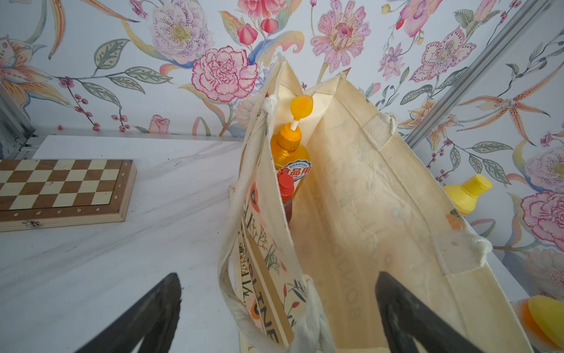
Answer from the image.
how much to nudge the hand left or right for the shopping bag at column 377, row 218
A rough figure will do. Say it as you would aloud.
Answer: Right: thirteen centimetres
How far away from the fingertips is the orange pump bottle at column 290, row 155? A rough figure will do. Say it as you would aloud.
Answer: Twenty-one centimetres
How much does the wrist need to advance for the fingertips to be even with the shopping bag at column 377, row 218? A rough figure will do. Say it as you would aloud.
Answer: Fourteen centimetres
